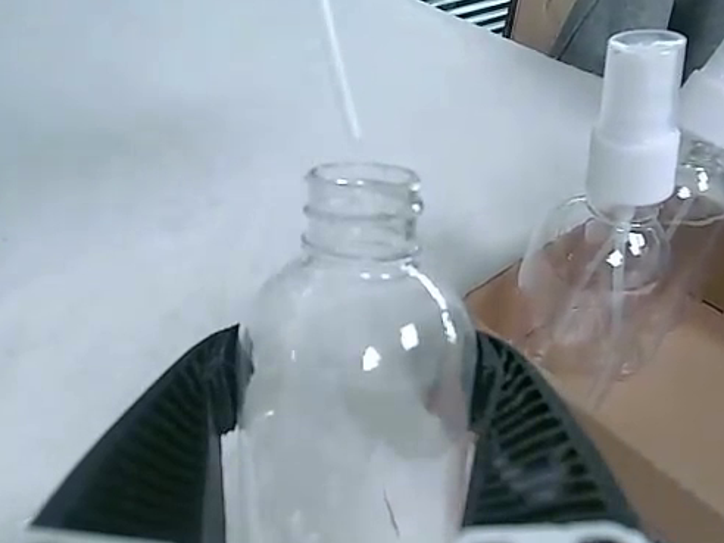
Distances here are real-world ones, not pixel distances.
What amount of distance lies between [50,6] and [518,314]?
454 mm

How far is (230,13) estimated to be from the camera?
20.50 inches

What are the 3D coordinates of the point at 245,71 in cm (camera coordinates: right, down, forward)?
(-7.9, -13.6, 44.7)

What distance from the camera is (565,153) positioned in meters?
0.40

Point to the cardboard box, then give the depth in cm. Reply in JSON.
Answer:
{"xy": [715, 396], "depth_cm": 26.7}

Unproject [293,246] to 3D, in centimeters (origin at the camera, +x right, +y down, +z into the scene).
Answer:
(-3.3, -1.2, 31.6)

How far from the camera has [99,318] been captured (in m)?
0.27

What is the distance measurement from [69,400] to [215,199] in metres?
0.13

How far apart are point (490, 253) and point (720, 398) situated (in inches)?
4.55

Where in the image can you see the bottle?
(362, 206)

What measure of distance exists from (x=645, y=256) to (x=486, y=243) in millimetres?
149

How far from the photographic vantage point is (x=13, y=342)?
0.26m

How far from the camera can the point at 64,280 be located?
0.930 feet

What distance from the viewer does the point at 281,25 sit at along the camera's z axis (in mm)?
513

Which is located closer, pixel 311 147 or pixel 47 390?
pixel 47 390

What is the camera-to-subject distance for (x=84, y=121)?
0.38 m

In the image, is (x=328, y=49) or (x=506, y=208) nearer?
(x=506, y=208)

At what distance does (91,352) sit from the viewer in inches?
10.08
